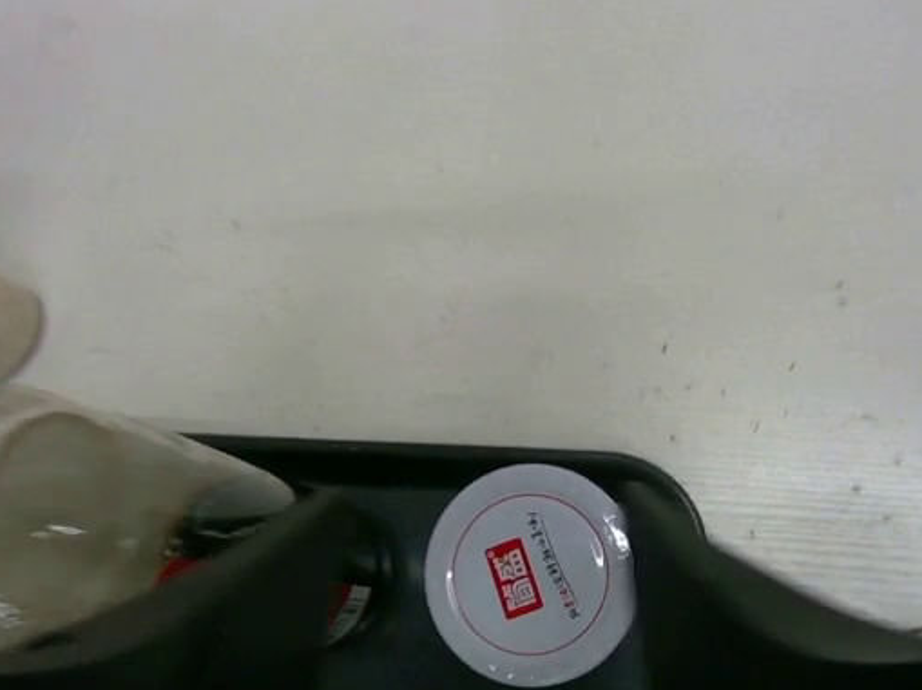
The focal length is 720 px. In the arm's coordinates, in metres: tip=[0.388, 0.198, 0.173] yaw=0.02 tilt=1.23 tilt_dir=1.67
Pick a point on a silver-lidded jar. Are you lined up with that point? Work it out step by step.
Silver-lidded jar: pixel (529, 573)
Where the gripper would land if lowered vertically: (534, 545)
Gap right in the image ≈ -0.002 m
Gap up in the image ≈ -0.008 m
Image right, in the arm's axes = (cos(yaw), sin(yaw)) = (cos(0.02), sin(0.02)) = (1.000, 0.020)
Image up, in the arm's axes = (-sin(yaw), cos(yaw)) = (-0.020, 1.000)
Move = gap right × image right + gap up × image up = -0.002 × (1.000, 0.020) + (-0.008) × (-0.020, 1.000) = (-0.002, -0.008) m
Target = tip + move = (0.388, 0.198) + (-0.002, -0.008) = (0.386, 0.190) m
Length of the move = √((-0.002)² + (-0.008)²) = 0.008 m
Lined up (within 0.02 m)? 0.008 < 0.02, so yes
